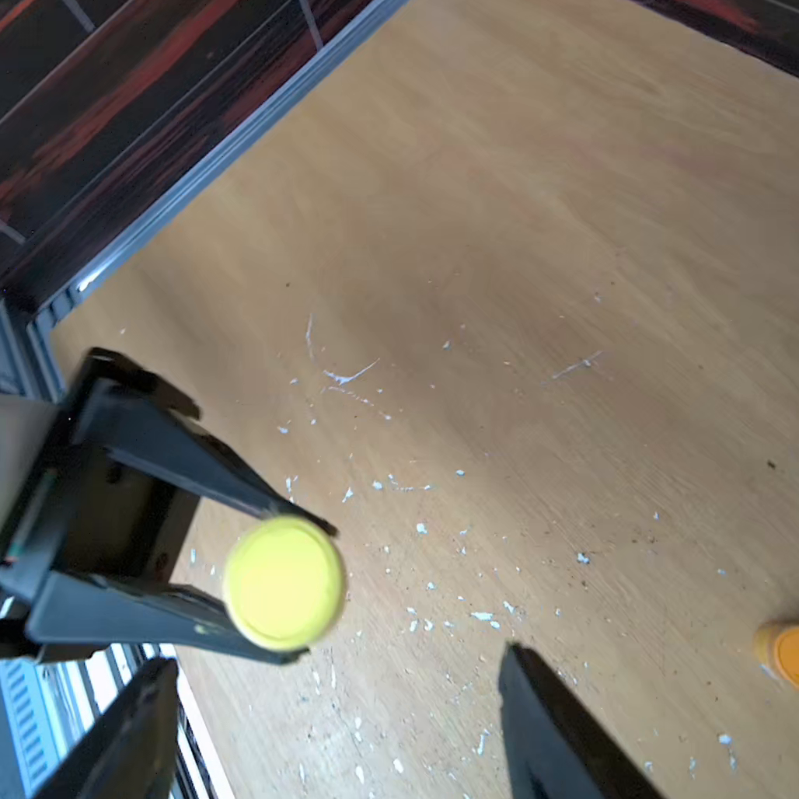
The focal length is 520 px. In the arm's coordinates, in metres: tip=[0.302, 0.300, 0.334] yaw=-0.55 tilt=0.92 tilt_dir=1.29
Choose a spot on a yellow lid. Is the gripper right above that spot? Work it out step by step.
Yellow lid: at (283, 573)
Going straight down, the gripper lands at: (474, 641)
Error right in the image ≈ -0.027 m
Error up in the image ≈ 0.021 m
Image right, in the arm's axes = (cos(yaw), sin(yaw)) = (cos(-0.55), sin(-0.55)) = (0.853, -0.523)
Image up, in the arm's axes = (-sin(yaw), cos(yaw)) = (0.523, 0.853)
Move = error right × image right + error up × image up = -0.027 × (0.853, -0.523) + 0.021 × (0.523, 0.853) = (-0.012, 0.032) m
Target = tip + move = (0.302, 0.300) + (-0.012, 0.032) = (0.290, 0.332) m
Distance to move = √((-0.012)² + 0.032²) = 0.034 m
Lined up (within 0.02 m)? 0.034 ≥ 0.02, so no
